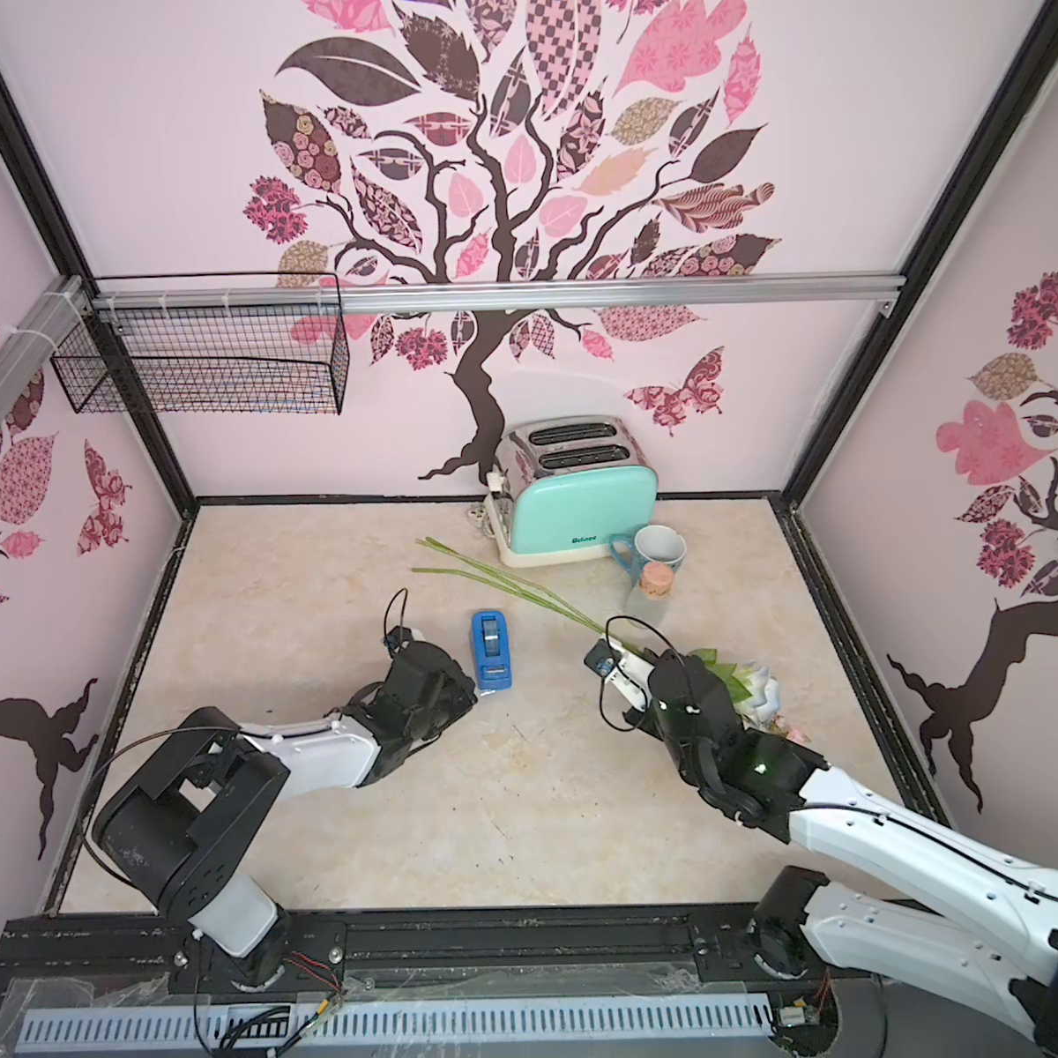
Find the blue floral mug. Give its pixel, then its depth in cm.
(662, 543), 105.8 cm
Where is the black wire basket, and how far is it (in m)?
(182, 347), 0.963 m
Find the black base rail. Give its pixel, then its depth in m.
(690, 951), 0.754 m
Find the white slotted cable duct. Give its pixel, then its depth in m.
(708, 1013), 0.718 m
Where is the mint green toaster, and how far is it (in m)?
(561, 488), 1.004 m
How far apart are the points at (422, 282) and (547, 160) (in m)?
0.235
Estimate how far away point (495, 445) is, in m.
1.100
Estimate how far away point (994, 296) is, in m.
0.775
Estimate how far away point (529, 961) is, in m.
0.751
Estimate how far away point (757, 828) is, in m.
0.567
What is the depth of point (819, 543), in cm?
121.5
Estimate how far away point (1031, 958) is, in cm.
43.1
